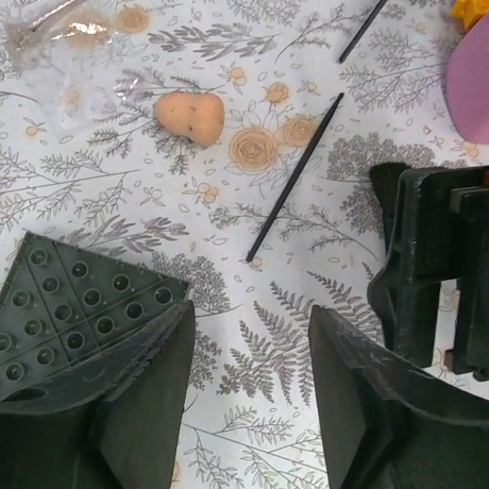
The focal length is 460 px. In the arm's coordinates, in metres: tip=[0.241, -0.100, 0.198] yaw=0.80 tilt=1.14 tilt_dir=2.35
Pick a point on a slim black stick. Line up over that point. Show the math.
Slim black stick: at (364, 27)
Spot straight below the gripper: (240, 353)
Offset right in the picture ≈ 0.102 m
Offset up in the picture ≈ 0.272 m
Picture right, in the arm's axes = (cos(yaw), sin(yaw)) = (cos(0.80), sin(0.80)) = (0.697, 0.717)
Picture up, in the arm's axes = (-sin(yaw), cos(yaw)) = (-0.717, 0.697)
Move = offset right × picture right + offset up × picture up = 0.102 × (0.697, 0.717) + 0.272 × (-0.717, 0.697) = (-0.124, 0.263) m
Target = tip + move = (0.241, -0.100) + (-0.124, 0.263) = (0.117, 0.163) m
Length of the move = √((-0.124)² + 0.263²) = 0.291 m
Lined up to begin with (within 0.02 m)? 0.291 ≥ 0.02, so no
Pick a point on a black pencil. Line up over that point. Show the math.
Black pencil: at (326, 119)
Spot straight below the gripper: (240, 353)
Offset right in the picture ≈ 0.068 m
Offset up in the picture ≈ 0.187 m
Picture right, in the arm's axes = (cos(yaw), sin(yaw)) = (cos(0.80), sin(0.80)) = (0.697, 0.717)
Picture up, in the arm's axes = (-sin(yaw), cos(yaw)) = (-0.717, 0.697)
Move = offset right × picture right + offset up × picture up = 0.068 × (0.697, 0.717) + 0.187 × (-0.717, 0.697) = (-0.087, 0.179) m
Target = tip + move = (0.241, -0.100) + (-0.087, 0.179) = (0.154, 0.079) m
Length of the move = √((-0.087)² + 0.179²) = 0.199 m
Lined up to begin with (within 0.02 m)? 0.199 ≥ 0.02, so no
